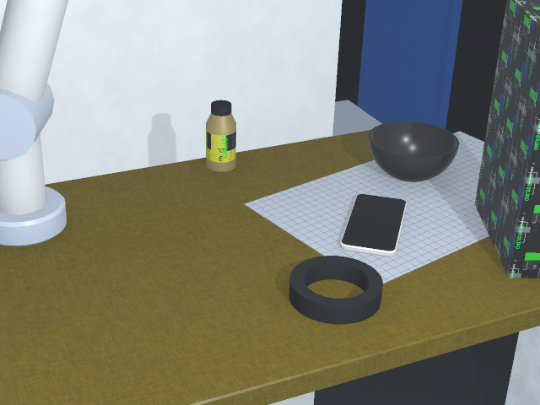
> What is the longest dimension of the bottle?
0.10 metres.
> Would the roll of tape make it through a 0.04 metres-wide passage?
No.
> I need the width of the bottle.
0.04 metres.
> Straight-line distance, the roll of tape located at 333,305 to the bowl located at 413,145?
0.47 metres.
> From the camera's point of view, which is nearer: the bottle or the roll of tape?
The roll of tape.
